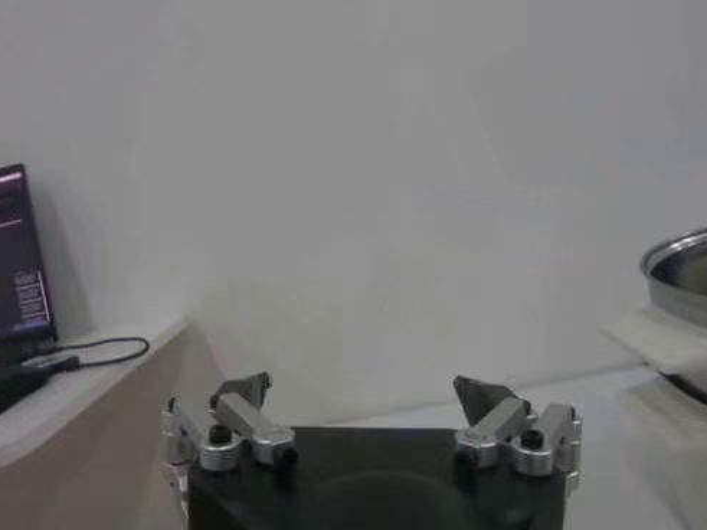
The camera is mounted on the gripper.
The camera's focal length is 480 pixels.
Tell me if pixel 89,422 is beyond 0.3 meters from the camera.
yes

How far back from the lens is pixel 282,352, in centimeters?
about 67.7 centimeters

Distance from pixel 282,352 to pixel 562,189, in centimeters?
about 43.8 centimeters

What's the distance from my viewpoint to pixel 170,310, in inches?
about 26.6 inches

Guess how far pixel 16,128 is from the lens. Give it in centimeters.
about 64.2 centimeters

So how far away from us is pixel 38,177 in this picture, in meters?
about 0.652 meters

